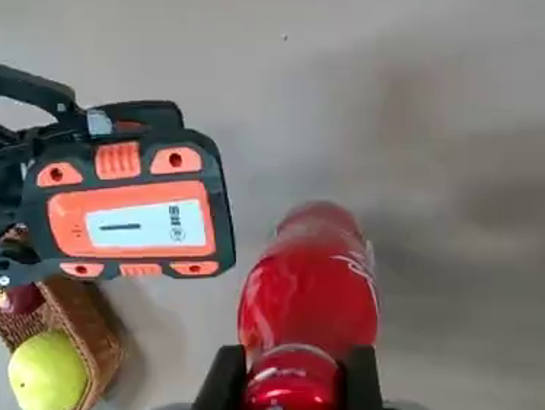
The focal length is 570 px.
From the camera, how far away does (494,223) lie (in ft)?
1.36

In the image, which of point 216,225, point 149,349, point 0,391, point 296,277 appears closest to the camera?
point 296,277

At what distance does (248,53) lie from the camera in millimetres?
557

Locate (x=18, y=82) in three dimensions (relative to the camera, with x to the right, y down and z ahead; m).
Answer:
(-0.120, -0.059, 0.278)

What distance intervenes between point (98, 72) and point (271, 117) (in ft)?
0.99

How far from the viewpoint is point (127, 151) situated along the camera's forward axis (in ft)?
0.79

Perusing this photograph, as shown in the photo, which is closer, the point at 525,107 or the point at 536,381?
the point at 525,107

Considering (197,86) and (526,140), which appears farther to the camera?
(197,86)

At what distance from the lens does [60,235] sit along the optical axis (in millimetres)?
259

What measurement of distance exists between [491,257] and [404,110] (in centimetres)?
13.5

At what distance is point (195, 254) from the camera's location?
0.24 metres

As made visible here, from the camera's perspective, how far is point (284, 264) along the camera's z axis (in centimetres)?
19.3

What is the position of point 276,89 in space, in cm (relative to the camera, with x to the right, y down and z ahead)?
(0.4, -11.1, 53.9)

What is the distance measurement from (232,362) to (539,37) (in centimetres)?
33.6

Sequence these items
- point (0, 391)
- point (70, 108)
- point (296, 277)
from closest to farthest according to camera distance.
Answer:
point (296, 277) → point (70, 108) → point (0, 391)

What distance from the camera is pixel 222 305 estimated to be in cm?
64.6

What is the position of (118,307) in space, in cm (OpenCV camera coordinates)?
(-20.5, 13.6, 79.5)

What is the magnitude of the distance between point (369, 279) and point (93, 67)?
63.8 cm

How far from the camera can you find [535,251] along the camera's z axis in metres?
0.40

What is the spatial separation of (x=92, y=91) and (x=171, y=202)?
1.873ft

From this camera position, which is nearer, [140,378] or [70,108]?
[70,108]

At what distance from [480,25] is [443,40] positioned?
0.03 meters

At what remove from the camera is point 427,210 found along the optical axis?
0.45m
